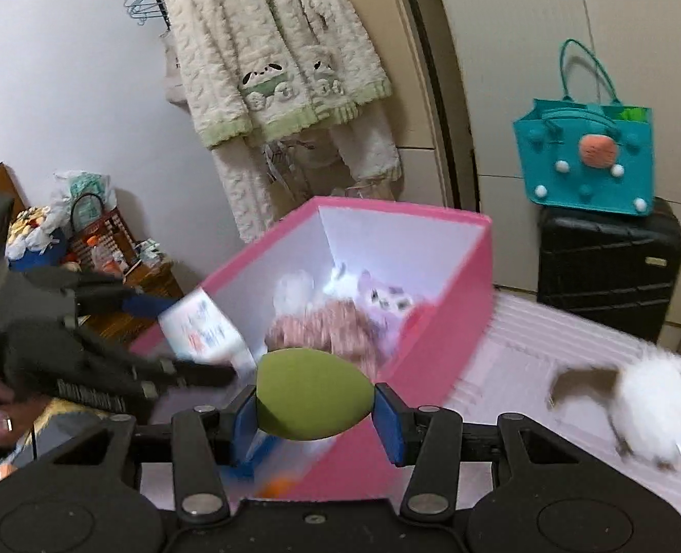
Operator: Given point column 184, row 193 and point column 593, row 284, return the one closer to the camera.
Robot: Point column 593, row 284
Operator: How far off is point column 632, row 406 from whoever took this picture?
Robot: 19.4 centimetres
Operator: is point column 263, row 65 behind point column 374, row 179 depth-wise
Write 1 for yes and 0 for no.
Robot: 0
Operator: Please compute the straight-line distance between point column 593, row 284 and point column 632, row 406.
Robot: 63.8 centimetres
Operator: What's the distance to point column 163, row 170 from the camera position?
Robot: 132.8 centimetres
